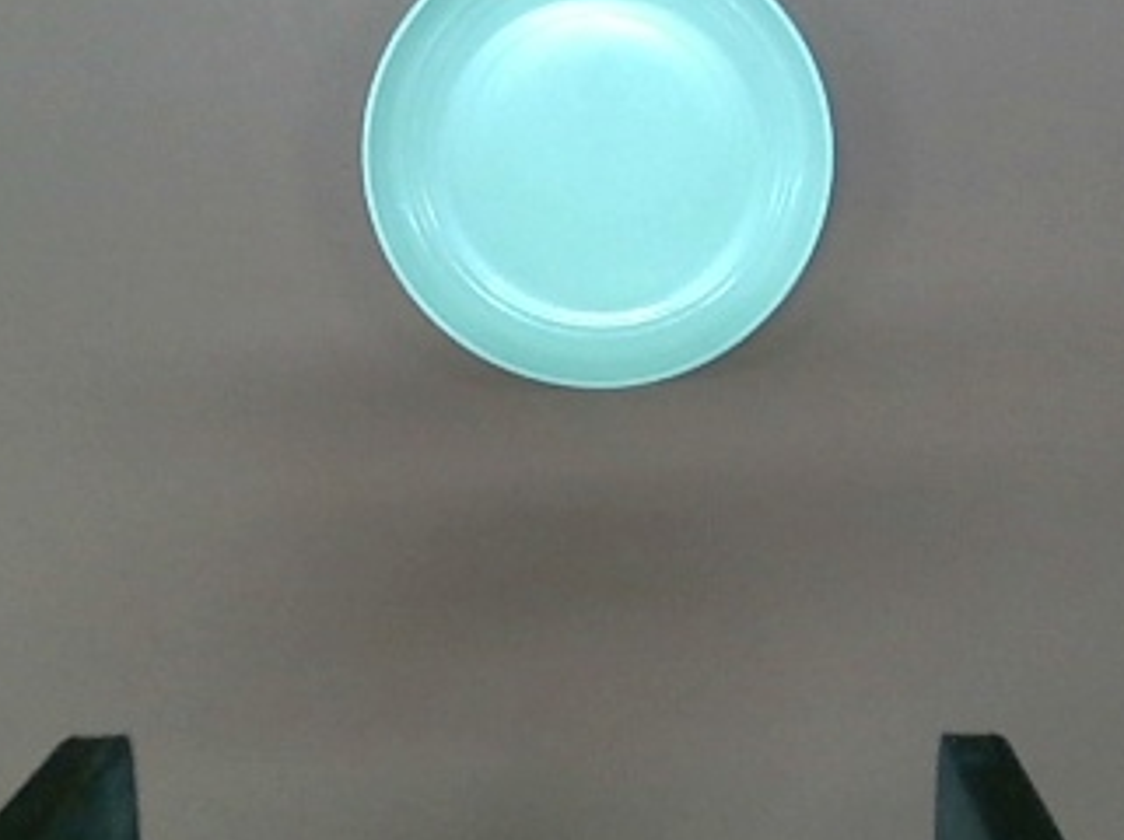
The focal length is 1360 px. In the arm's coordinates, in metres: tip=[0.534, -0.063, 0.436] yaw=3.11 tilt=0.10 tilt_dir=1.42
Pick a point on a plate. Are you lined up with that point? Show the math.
Plate: pixel (597, 152)
Going straight down, the gripper lands at: (615, 210)
Gap right in the picture ≈ -0.008 m
Gap up in the picture ≈ 0.026 m
Picture right, in the arm's axes = (cos(yaw), sin(yaw)) = (cos(3.11), sin(3.11)) = (-1.000, 0.032)
Picture up, in the arm's axes = (-sin(yaw), cos(yaw)) = (-0.032, -1.000)
Move = gap right × picture right + gap up × picture up = -0.008 × (-1.000, 0.032) + 0.026 × (-0.032, -1.000) = (0.007, -0.026) m
Target = tip + move = (0.534, -0.063) + (0.007, -0.026) = (0.541, -0.089) m
Distance to move = √(0.007² + (-0.026)²) = 0.027 m
Lined up (within 0.02 m)? 0.027 ≥ 0.02, so no
